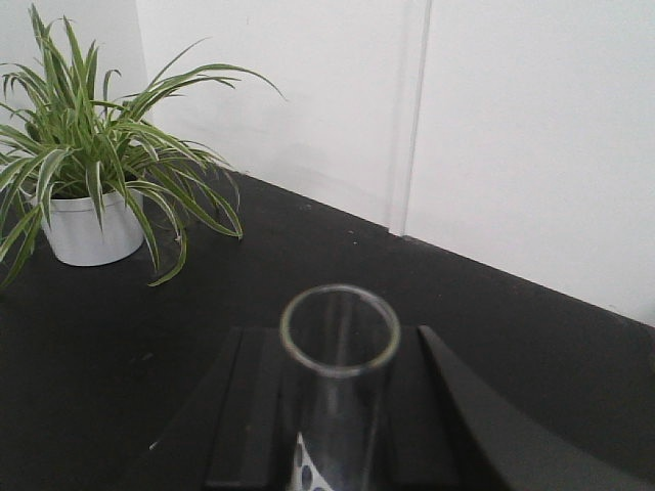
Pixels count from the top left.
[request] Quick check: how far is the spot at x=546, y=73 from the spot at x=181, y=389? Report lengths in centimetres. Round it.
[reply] 62 centimetres
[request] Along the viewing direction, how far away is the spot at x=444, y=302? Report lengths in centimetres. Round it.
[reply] 77 centimetres
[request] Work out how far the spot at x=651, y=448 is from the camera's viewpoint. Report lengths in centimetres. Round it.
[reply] 55 centimetres
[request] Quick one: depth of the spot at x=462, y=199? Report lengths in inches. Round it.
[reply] 33 inches
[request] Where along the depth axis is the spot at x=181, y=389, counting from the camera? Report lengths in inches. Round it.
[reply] 24 inches
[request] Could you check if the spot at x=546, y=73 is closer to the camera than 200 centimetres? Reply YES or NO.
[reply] YES
